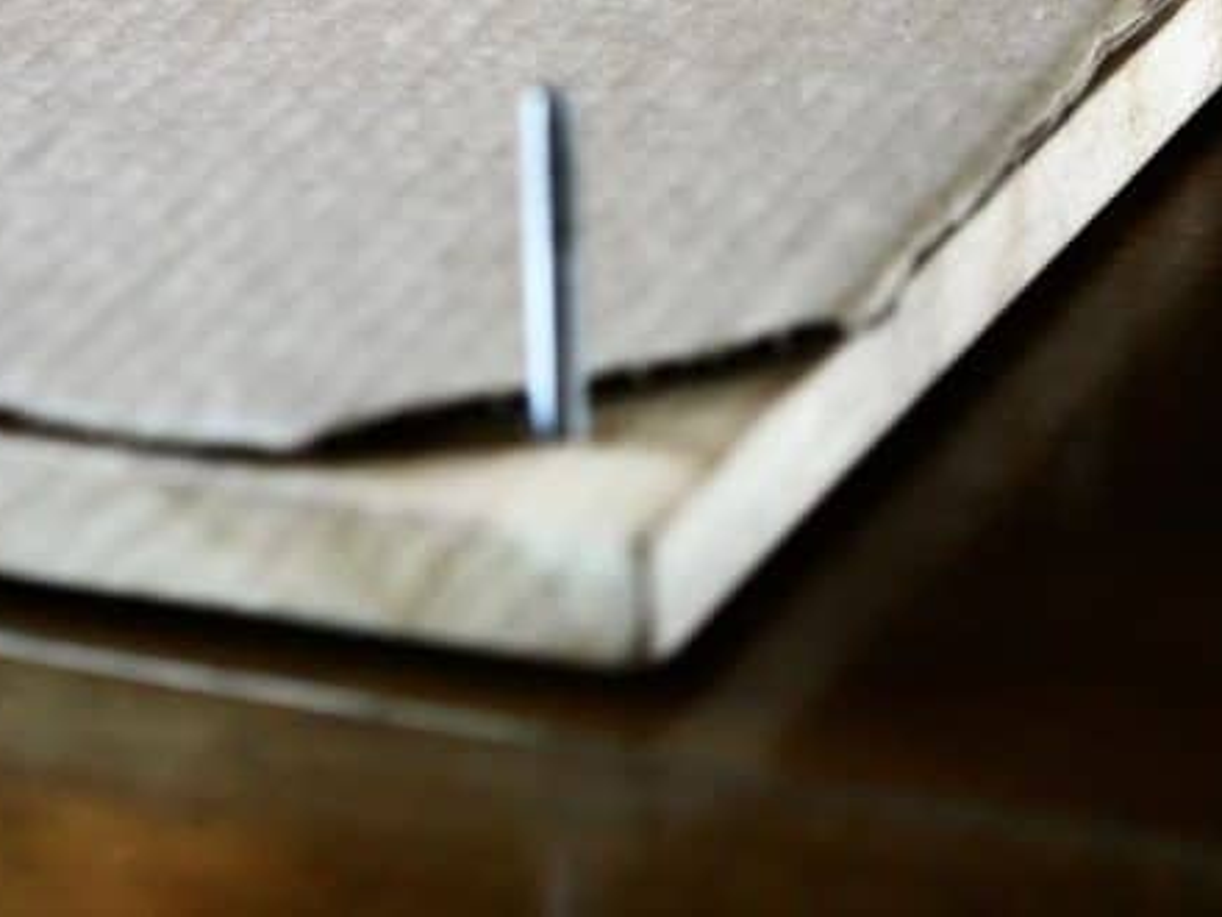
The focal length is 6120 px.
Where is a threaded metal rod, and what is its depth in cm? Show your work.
Pixel: (551, 276)
Edges: (542, 87), (559, 437)
Apparent span = √((559 − 542)² + (437 − 87)²) = 350 px
True span ≈ 4.9 cm
Distance from the camera = focal length × true span ÷ apparent span = 6120 × 4.9 ÷ 350 = 85.7 cm
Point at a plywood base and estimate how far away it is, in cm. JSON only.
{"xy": [90, 507], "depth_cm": 86.6}
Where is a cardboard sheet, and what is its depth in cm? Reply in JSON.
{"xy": [140, 81], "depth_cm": 98.2}
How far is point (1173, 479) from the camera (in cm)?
90.6
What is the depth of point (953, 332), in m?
0.93
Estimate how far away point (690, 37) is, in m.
0.99
